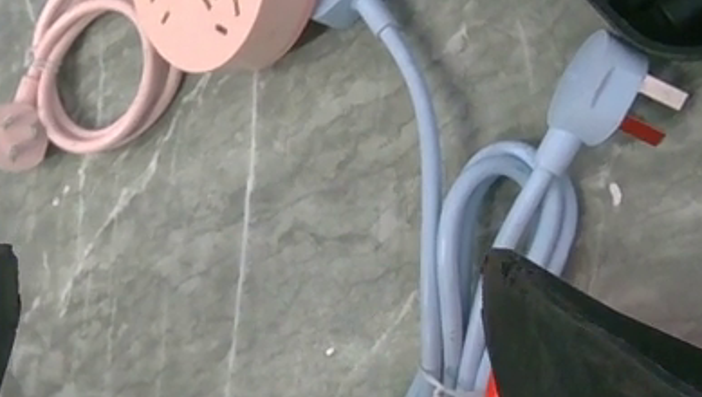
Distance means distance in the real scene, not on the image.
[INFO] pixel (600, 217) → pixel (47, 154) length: 286 mm
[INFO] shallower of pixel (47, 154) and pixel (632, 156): pixel (632, 156)
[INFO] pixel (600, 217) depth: 287 mm
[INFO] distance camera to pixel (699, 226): 273 mm
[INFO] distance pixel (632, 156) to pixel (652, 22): 47 mm
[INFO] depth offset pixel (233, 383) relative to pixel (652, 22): 88 mm
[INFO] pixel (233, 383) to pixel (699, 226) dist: 201 mm
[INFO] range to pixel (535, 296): 120 mm
